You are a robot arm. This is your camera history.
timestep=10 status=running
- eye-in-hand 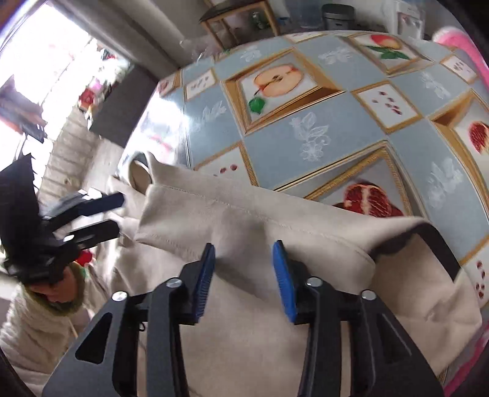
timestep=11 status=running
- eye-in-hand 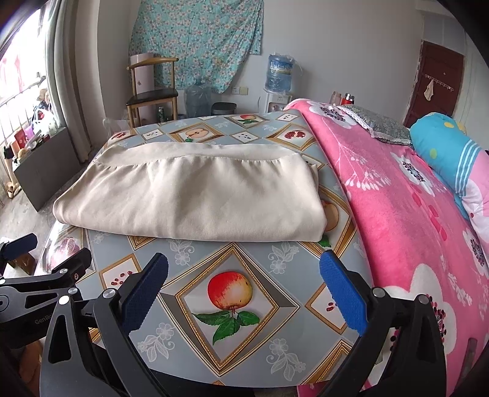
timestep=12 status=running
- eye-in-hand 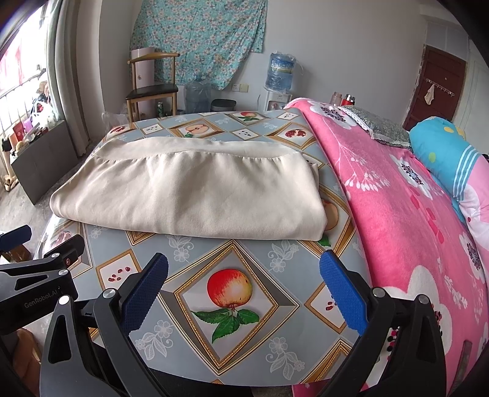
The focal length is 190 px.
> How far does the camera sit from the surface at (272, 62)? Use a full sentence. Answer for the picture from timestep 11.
The surface at (272, 62) lies at roughly 1409 mm from the camera.
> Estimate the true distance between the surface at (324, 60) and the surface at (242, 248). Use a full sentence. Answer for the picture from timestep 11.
The estimated distance from the surface at (242, 248) to the surface at (324, 60) is 2223 mm.
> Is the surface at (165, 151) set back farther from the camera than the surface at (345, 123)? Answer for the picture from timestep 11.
no
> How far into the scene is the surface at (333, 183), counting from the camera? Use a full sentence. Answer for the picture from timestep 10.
The camera sees the surface at (333, 183) at a depth of 155 mm.
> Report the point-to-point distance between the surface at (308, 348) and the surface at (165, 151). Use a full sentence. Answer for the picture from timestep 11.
The real-world distance between the surface at (308, 348) and the surface at (165, 151) is approximately 432 mm.
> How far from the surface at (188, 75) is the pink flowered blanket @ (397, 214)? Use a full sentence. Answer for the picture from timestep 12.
The 3D distance between the pink flowered blanket @ (397, 214) and the surface at (188, 75) comes to 2049 mm.
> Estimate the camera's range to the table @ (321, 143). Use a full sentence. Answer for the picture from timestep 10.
The distance between the lens and the table @ (321, 143) is 170 mm.
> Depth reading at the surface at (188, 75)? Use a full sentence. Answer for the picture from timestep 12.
The estimated depth of the surface at (188, 75) from the camera is 1572 mm.
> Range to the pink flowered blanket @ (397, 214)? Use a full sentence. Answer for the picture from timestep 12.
The pink flowered blanket @ (397, 214) appears at a camera distance of 300 mm.
